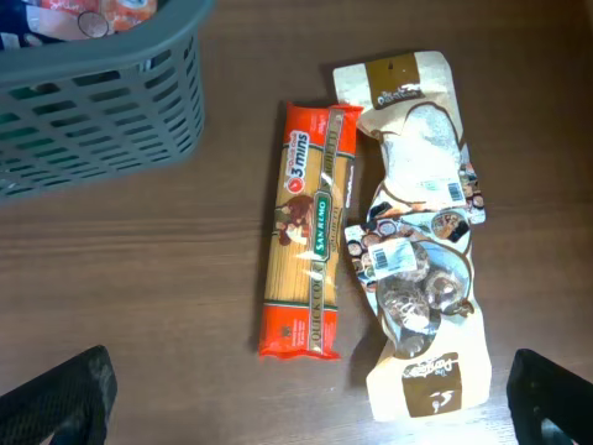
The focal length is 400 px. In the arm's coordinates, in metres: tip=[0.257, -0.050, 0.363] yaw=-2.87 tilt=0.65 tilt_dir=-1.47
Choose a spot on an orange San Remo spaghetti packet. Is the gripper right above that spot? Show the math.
Orange San Remo spaghetti packet: at (314, 177)
Spot straight below the gripper: (272, 321)
Offset right in the picture: about 0.044 m
Offset up in the picture: about 0.160 m
Picture right, in the arm's axes = (cos(yaw), sin(yaw)) = (cos(-2.87), sin(-2.87)) = (-0.963, -0.268)
Picture up, in the arm's axes = (-sin(yaw), cos(yaw)) = (0.268, -0.963)
Move = offset right * picture right + offset up * picture up = 0.044 * (-0.963, -0.268) + 0.160 * (0.268, -0.963) = (0.001, -0.166) m
Target = tip + move = (0.257, -0.050) + (0.001, -0.166) = (0.258, -0.216) m
Length of the move = sqrt(0.001^2 + (-0.166)^2) = 0.166 m
Lined up (within 0.02 m)? 0.166 >= 0.02, so no
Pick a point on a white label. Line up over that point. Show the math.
White label: at (392, 254)
Spot straight below the gripper: (272, 321)
Offset right in the picture: about 0.136 m
Offset up in the picture: about 0.076 m
Picture right, in the arm's axes = (cos(yaw), sin(yaw)) = (cos(-2.87), sin(-2.87)) = (-0.963, -0.268)
Picture up, in the arm's axes = (-sin(yaw), cos(yaw)) = (0.268, -0.963)
Move = offset right * picture right + offset up * picture up = 0.136 * (-0.963, -0.268) + 0.076 * (0.268, -0.963) = (-0.111, -0.110) m
Target = tip + move = (0.257, -0.050) + (-0.111, -0.110) = (0.146, -0.160) m
Length of the move = sqrt((-0.111)^2 + (-0.110)^2) = 0.156 m
Lined up before the move (within 0.02 m)? 0.156 >= 0.02, so no
